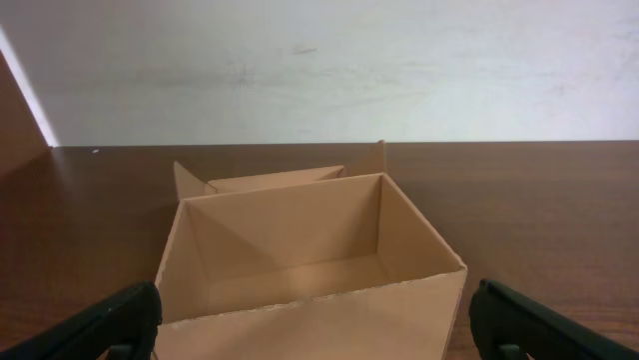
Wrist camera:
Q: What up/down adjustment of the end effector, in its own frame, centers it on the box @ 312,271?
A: Down by 16.2 centimetres
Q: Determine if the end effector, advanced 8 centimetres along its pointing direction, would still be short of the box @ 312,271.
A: Yes
